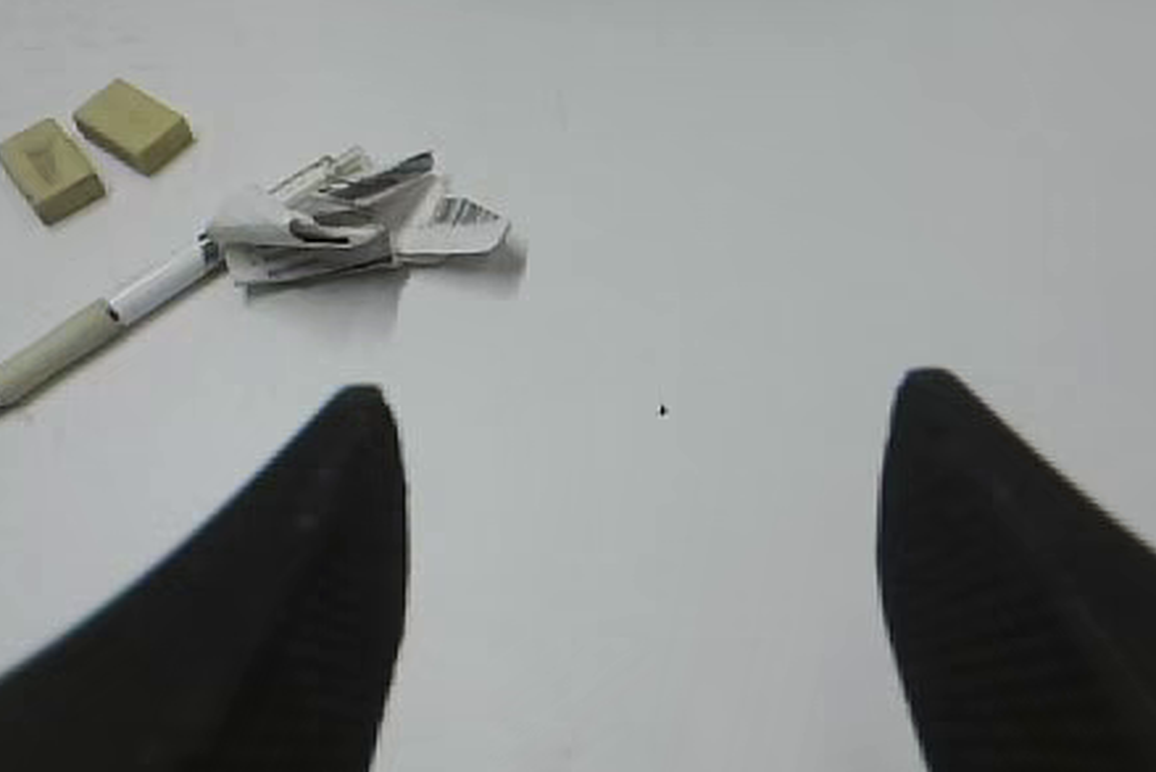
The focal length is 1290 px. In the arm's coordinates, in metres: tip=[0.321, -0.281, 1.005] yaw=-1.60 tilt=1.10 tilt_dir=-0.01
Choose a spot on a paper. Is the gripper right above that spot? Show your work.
Paper: at (343, 217)
Going straight down, the gripper lands: below the image
Offset right in the image ≈ -0.096 m
Offset up in the image ≈ 0.197 m
Image right, in the arm's axes = (cos(yaw), sin(yaw)) = (cos(-1.60), sin(-1.60)) = (-0.029, -1.000)
Image up, in the arm's axes = (-sin(yaw), cos(yaw)) = (1.000, -0.029)
Move = offset right × image right + offset up × image up = -0.096 × (-0.029, -1.000) + 0.197 × (1.000, -0.029) = (0.200, 0.090) m
New position = tip + move = (0.321, -0.281) + (0.200, 0.090) = (0.521, -0.191) m
Length of the move = √(0.200² + 0.090²) = 0.219 m
Lined up (within 0.02 m)? 0.219 ≥ 0.02, so no
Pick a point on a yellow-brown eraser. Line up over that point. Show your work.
Yellow-brown eraser: at (56, 177)
Going straight down, the gripper lands: below the image
Offset right in the image ≈ -0.190 m
Offset up in the image ≈ 0.218 m
Image right, in the arm's axes = (cos(yaw), sin(yaw)) = (cos(-1.60), sin(-1.60)) = (-0.029, -1.000)
Image up, in the arm's axes = (-sin(yaw), cos(yaw)) = (1.000, -0.029)
Move = offset right × image right + offset up × image up = -0.190 × (-0.029, -1.000) + 0.218 × (1.000, -0.029) = (0.224, 0.184) m
New position = tip + move = (0.321, -0.281) + (0.224, 0.184) = (0.545, -0.097) m
Length of the move = √(0.224² + 0.184²) = 0.290 m
Lined up before moving (within 0.02 m)? 0.290 ≥ 0.02, so no
